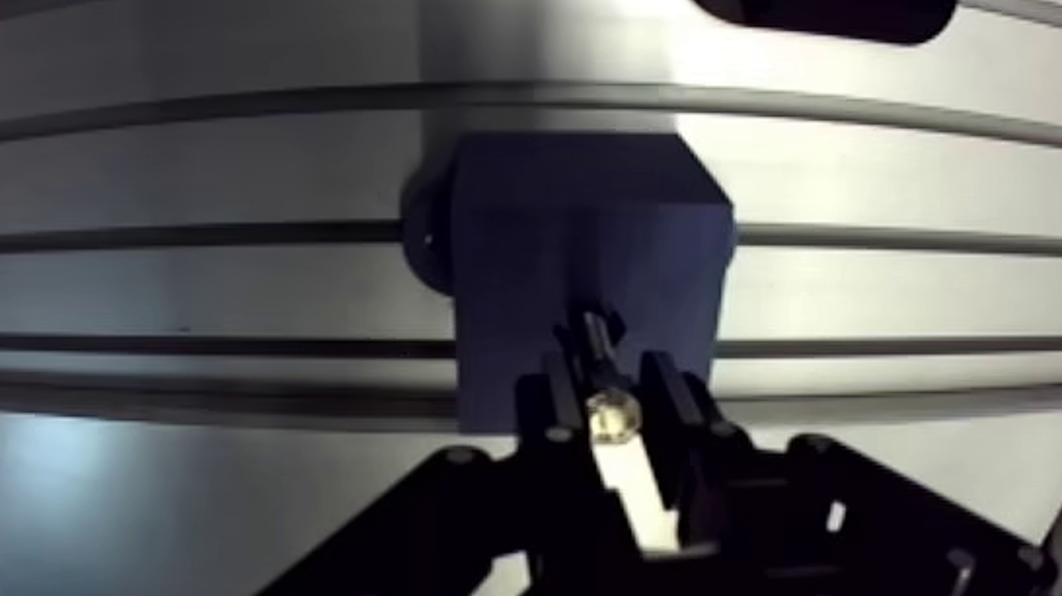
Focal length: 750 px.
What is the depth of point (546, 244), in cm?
19.3
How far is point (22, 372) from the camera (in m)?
0.312
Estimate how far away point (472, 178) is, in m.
0.207
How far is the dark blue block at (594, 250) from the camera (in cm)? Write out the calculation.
True span ≈ 7.9 cm
Endpoints: (445, 295), (730, 210)
Span in the image = sqrt((730 - 445)^2 + (295 - 210)^2) = 297 px
Distance = focal length * true span / span in the image = 750 * 7.9 / 297 = 19.9 cm
